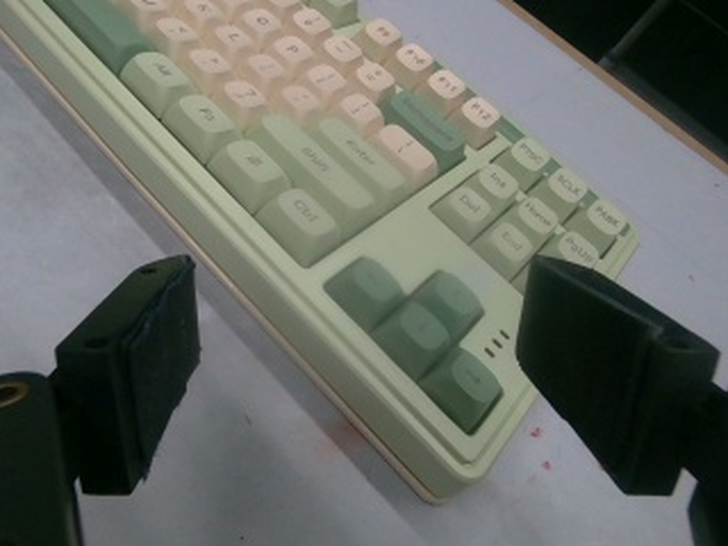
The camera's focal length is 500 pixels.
How far away from the viewer does the spot at pixel (440, 305) sit? Answer: Around 5.9 in.
Which is closer: the spot at pixel (467, 258), the spot at pixel (305, 255)? Answer: The spot at pixel (305, 255).
In this picture, how far from the camera is the arrow keys located at (419, 326)? Answer: Around 5.5 in.
Can you measure the arrow keys located at (419, 326) to the spot at pixel (305, 255)? Answer: Around 1.5 in.
Let me know whether the spot at pixel (399, 189) is farther from the camera than 5 in. Answer: Yes.
Could you estimate how far the spot at pixel (381, 472) is from the camera? Answer: Around 5.6 in.
